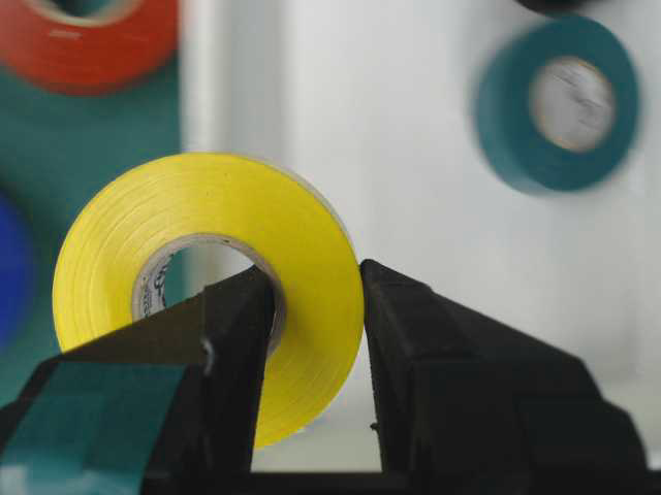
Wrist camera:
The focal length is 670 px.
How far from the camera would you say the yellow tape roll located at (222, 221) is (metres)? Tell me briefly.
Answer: 0.132 meters.
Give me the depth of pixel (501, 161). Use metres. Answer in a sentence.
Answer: The depth is 0.270 meters.
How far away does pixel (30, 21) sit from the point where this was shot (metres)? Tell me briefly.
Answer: Roughly 0.213 meters from the viewpoint.
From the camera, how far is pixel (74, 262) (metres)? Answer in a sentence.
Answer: It's about 0.134 meters away.
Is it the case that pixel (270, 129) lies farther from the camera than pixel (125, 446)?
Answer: Yes
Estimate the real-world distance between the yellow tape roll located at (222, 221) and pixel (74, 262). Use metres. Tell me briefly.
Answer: ~0.031 meters
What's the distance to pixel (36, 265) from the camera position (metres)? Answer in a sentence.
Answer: It's roughly 0.231 meters from the lens.
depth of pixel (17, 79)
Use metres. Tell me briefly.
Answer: About 0.229 meters.
